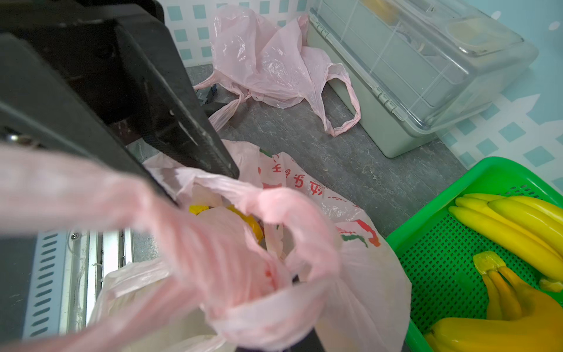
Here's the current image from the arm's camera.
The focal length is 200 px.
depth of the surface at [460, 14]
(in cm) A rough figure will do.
36 cm.
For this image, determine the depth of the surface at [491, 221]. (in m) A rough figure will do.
0.35 m.
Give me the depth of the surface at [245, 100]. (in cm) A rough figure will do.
47 cm.
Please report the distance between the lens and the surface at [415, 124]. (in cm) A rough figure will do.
36 cm.
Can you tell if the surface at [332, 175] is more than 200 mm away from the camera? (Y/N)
Y.
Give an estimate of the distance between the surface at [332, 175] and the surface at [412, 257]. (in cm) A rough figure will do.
20 cm.
